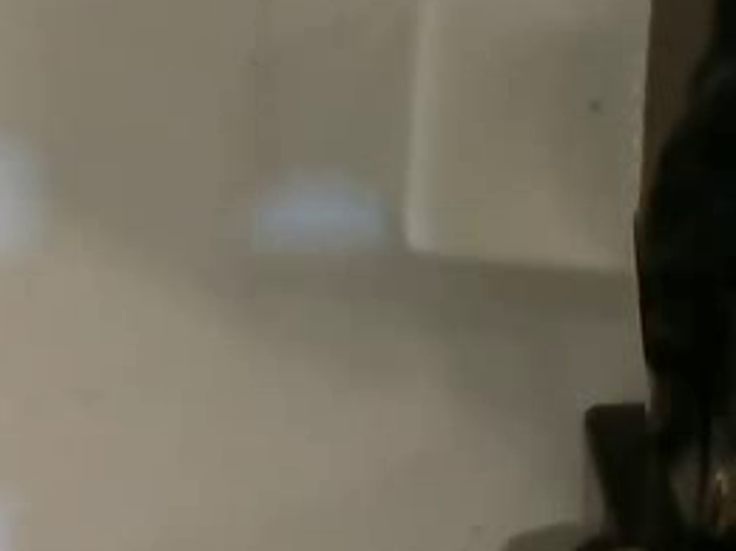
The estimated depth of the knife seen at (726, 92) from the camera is 15 centimetres.
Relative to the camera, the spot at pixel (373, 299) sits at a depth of 21 centimetres.
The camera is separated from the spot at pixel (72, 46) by 21 centimetres.
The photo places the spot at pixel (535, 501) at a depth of 22 centimetres.
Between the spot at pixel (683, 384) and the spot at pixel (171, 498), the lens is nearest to the spot at pixel (683, 384).
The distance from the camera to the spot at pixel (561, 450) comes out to 21 centimetres.
